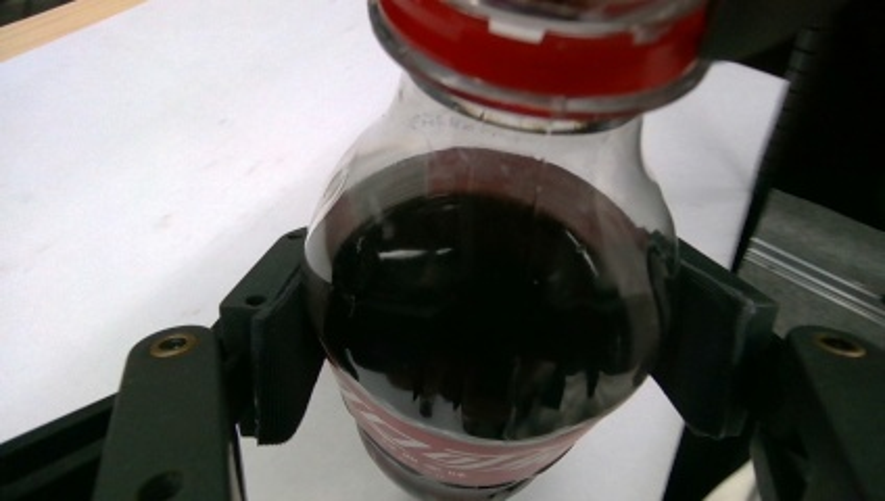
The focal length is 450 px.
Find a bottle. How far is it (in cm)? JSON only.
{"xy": [489, 270], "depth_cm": 6.6}
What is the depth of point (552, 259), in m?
0.066
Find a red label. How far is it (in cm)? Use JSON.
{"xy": [460, 460], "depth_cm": 8.2}
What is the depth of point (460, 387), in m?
0.070
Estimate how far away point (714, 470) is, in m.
0.188
